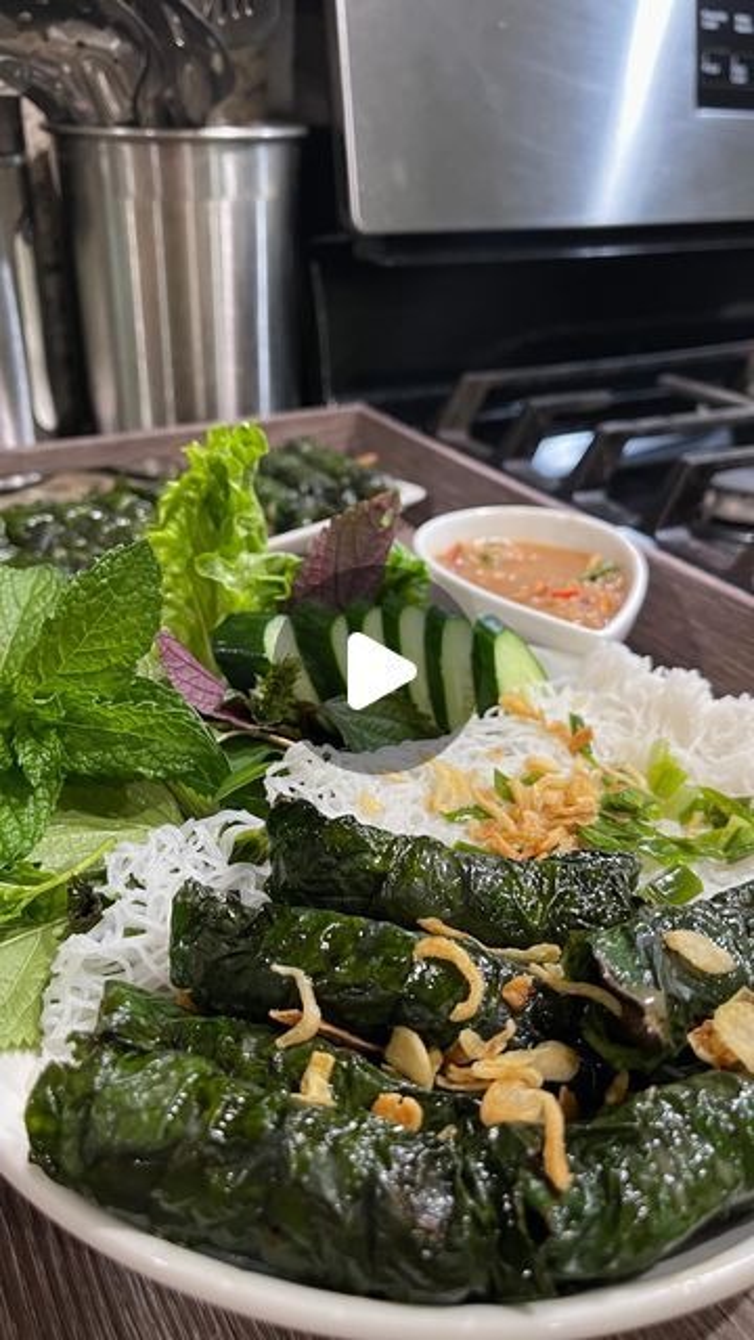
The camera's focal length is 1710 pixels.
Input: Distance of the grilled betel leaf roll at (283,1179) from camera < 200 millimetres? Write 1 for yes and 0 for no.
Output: 0
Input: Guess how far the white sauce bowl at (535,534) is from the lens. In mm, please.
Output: It's about 509 millimetres away.
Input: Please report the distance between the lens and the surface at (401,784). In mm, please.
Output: Its depth is about 403 millimetres.
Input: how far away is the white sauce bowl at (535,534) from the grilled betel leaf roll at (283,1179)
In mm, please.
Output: Roughly 254 millimetres.
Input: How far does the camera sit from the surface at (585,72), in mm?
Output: 577 millimetres from the camera.
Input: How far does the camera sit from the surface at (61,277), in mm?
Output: 599 millimetres.
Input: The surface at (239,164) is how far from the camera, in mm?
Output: Its depth is about 563 millimetres.
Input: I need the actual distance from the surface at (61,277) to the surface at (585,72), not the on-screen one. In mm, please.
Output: My estimate is 194 millimetres.
